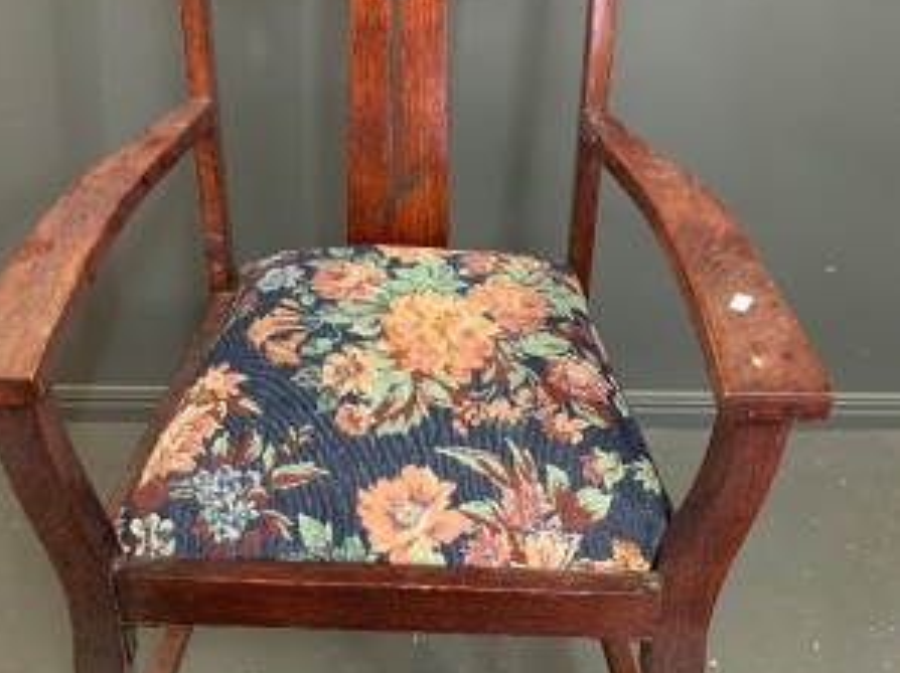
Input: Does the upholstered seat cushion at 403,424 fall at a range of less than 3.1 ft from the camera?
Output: No.
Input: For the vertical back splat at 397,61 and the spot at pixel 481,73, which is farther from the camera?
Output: The spot at pixel 481,73.
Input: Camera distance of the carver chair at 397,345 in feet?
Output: About 5.4 ft.
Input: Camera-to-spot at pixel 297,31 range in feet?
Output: About 6.8 ft.
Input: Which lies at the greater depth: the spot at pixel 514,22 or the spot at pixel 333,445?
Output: The spot at pixel 514,22.
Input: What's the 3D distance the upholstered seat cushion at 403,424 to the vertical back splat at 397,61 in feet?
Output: About 1.5 ft.
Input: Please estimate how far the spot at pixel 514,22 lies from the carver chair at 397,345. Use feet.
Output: About 1.9 ft.
